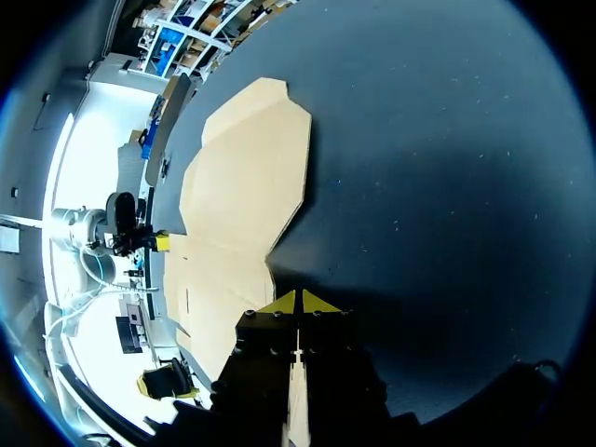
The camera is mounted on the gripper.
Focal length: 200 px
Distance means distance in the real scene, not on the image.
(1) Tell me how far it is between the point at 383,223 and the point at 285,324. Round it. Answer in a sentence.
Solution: A string stretched from the point at 383,223 to the point at 285,324 would measure 6cm.
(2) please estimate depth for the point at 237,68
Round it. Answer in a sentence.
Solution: The point at 237,68 sits 25cm from the camera.
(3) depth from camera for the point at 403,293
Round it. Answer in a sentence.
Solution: The distance between the lens and the point at 403,293 is 8cm.
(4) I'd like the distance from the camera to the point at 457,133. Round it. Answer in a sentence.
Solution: The camera is separated from the point at 457,133 by 6cm.
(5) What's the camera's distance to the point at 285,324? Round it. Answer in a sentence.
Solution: The point at 285,324 sits 7cm from the camera.
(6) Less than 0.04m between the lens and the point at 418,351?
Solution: no
